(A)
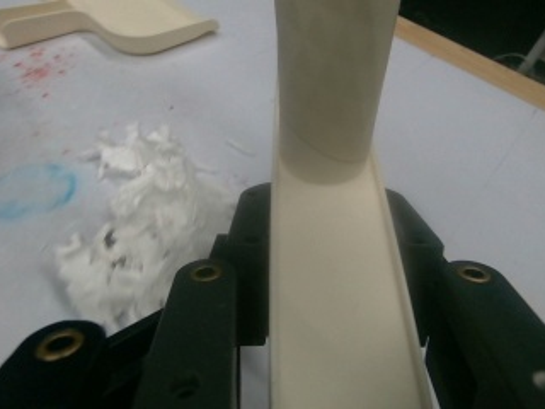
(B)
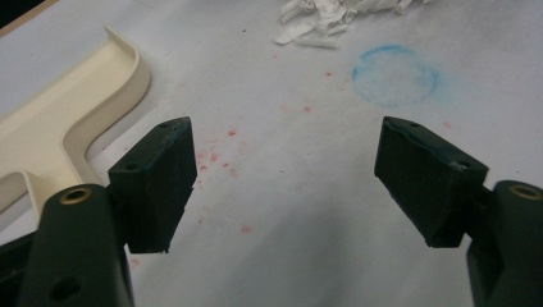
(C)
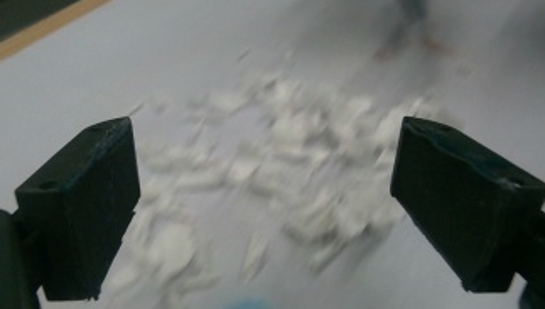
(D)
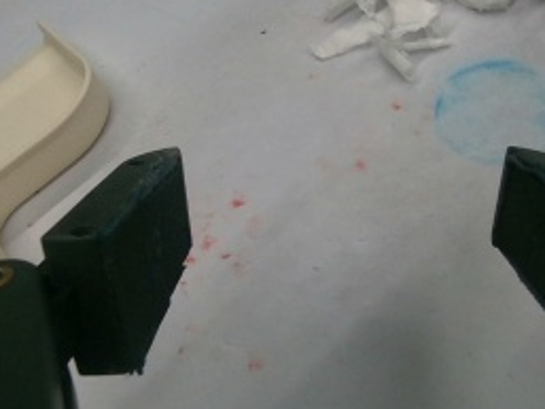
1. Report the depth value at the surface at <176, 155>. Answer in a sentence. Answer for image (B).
That's 90 millimeters.
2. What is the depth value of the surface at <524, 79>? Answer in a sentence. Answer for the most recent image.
I'd say 159 millimeters.
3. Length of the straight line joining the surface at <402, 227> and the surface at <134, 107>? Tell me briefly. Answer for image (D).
About 137 millimeters.
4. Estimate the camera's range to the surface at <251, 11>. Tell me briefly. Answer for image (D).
Around 234 millimeters.
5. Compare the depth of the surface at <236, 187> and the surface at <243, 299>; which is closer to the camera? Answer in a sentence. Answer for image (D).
It's the surface at <243, 299>.
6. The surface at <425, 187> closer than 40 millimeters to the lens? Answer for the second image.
no
